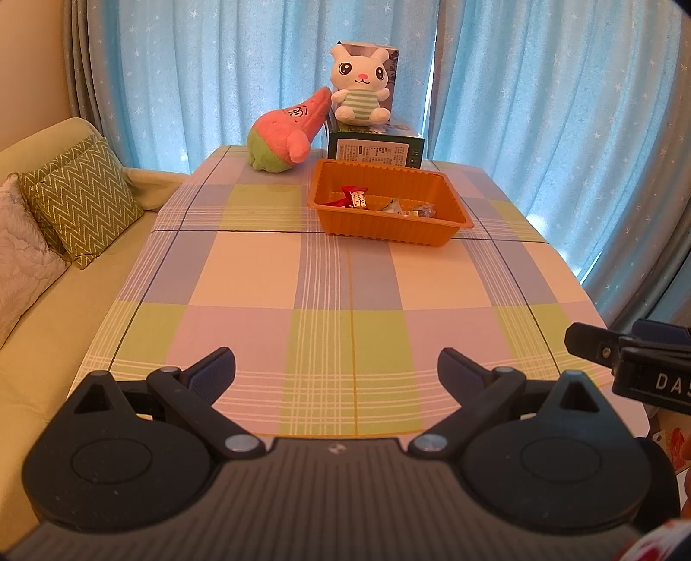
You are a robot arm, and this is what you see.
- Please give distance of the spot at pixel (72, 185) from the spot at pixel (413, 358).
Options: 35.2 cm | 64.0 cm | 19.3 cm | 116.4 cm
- 116.4 cm
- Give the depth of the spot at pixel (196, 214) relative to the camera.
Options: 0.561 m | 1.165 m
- 0.561 m
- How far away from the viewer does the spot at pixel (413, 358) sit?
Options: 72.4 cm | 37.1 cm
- 37.1 cm
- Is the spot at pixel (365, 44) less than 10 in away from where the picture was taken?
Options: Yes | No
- No
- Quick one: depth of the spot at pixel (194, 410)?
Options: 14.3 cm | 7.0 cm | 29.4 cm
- 7.0 cm
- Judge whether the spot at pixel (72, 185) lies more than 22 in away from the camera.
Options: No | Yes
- Yes
